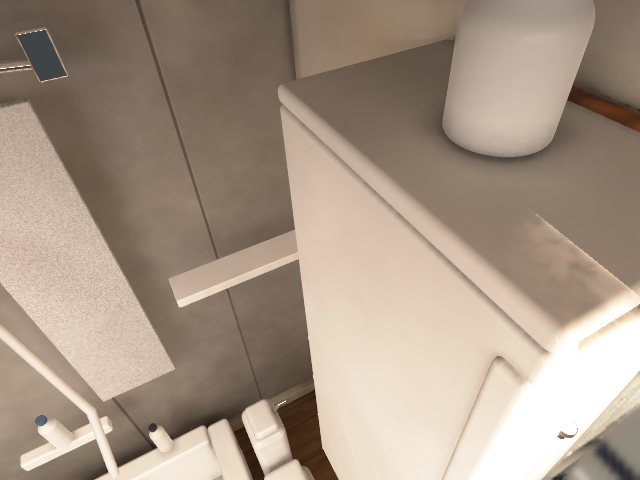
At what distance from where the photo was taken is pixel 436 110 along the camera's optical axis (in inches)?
21.12

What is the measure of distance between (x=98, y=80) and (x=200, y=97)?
0.267m

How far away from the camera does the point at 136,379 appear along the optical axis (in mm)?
1633

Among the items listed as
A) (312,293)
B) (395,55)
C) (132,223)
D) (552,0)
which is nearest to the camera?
(552,0)

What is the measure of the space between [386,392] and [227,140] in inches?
38.81

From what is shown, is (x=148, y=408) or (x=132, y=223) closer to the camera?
(x=132, y=223)

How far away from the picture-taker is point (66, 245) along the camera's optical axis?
117.1 cm

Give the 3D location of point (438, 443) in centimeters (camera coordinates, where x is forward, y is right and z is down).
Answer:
(55.9, 15.5, 26.6)

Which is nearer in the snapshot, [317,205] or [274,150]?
[317,205]

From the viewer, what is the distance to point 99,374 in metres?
1.525

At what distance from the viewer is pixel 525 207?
1.295 ft

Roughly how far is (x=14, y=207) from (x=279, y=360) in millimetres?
1551

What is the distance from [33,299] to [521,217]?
1317mm

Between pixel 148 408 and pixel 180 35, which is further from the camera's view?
pixel 148 408

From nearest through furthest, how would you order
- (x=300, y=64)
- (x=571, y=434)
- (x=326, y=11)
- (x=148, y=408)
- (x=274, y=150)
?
(x=571, y=434)
(x=326, y=11)
(x=300, y=64)
(x=274, y=150)
(x=148, y=408)

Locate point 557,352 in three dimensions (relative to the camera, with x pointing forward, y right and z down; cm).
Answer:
(31.2, 17.3, 8.2)

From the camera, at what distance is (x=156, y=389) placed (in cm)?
196.5

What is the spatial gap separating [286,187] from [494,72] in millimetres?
1249

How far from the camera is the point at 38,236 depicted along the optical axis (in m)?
1.119

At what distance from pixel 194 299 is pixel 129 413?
1.157m

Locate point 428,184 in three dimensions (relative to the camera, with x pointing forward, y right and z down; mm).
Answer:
(427, 108, -55)

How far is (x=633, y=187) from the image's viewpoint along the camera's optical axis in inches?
16.04

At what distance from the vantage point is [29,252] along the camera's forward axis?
113.4 centimetres
